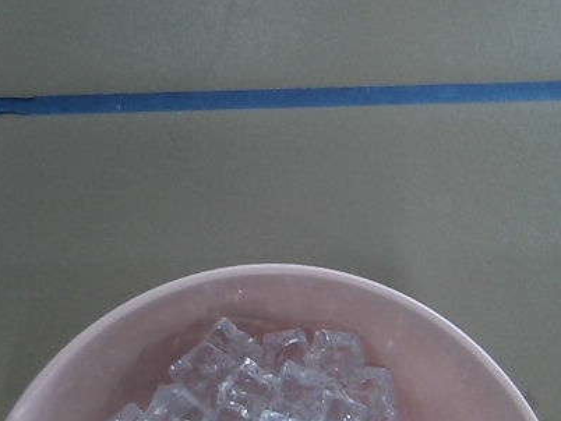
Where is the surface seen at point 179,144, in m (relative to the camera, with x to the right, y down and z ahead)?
(-0.051, -0.034, 0.326)

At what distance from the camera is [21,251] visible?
0.306 m

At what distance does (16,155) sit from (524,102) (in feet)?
0.862

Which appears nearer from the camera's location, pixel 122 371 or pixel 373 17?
pixel 122 371

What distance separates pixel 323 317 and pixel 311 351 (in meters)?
0.026

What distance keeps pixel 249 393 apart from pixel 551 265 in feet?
0.570

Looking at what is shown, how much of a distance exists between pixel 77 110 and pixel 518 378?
0.258 meters

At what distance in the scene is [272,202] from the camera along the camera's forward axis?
327mm

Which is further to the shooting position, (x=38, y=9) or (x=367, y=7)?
(x=367, y=7)

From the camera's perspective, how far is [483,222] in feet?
1.115

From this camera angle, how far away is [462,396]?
247mm

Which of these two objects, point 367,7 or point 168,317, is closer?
point 168,317

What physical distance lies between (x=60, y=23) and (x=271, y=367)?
0.205m

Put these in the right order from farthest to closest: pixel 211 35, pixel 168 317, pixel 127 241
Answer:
pixel 211 35, pixel 127 241, pixel 168 317

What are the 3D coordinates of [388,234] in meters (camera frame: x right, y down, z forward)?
(0.054, 0.013, 0.332)

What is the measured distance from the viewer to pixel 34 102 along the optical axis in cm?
32.0

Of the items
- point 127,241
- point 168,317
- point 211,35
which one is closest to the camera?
point 168,317

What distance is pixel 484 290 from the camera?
33.4 centimetres

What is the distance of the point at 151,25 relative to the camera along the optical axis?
335 millimetres

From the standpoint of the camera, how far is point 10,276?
0.303 m

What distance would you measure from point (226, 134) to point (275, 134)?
0.025m

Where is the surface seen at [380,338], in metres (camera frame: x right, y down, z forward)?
(0.039, 0.050, 0.257)

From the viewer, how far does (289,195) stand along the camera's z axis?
0.329 m
